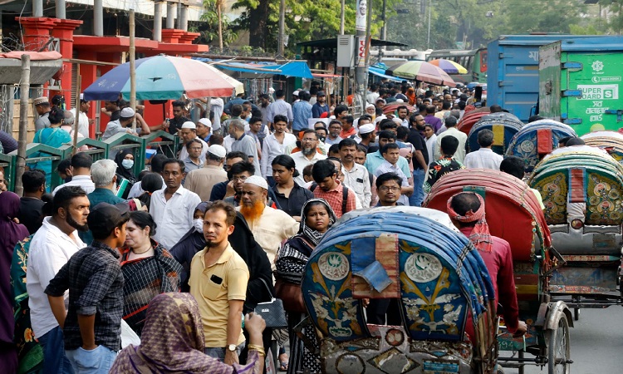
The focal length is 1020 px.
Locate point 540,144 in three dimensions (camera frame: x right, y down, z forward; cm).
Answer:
(280, -52, 1248)

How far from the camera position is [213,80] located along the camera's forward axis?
13.1 metres

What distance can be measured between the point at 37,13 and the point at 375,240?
15.6m

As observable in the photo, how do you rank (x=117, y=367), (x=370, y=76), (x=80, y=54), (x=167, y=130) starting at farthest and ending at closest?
1. (x=370, y=76)
2. (x=80, y=54)
3. (x=167, y=130)
4. (x=117, y=367)

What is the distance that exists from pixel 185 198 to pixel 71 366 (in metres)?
2.60

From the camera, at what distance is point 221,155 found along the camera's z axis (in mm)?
10086

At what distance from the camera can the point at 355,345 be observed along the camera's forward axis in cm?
599

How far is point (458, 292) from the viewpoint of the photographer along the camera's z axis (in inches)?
219

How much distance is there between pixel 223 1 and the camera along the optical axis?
1286 inches

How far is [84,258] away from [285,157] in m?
3.63

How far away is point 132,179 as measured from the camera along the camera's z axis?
11.4 meters

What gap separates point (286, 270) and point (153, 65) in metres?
6.27

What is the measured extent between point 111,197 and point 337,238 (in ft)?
9.50

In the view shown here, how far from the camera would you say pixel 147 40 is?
24.7m

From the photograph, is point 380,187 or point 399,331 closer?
point 399,331

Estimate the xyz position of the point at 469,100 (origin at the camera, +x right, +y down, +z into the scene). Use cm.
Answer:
(435, -239, 2800)

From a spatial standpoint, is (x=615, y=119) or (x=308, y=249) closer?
(x=308, y=249)

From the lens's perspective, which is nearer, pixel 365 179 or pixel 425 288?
pixel 425 288

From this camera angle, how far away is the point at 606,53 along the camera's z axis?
16516 mm

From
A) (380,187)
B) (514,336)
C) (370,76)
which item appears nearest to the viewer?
(514,336)

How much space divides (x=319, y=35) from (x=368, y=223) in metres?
41.7

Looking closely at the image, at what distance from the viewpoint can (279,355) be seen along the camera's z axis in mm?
8656

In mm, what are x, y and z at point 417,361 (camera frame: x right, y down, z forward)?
(607, 997, 5836)
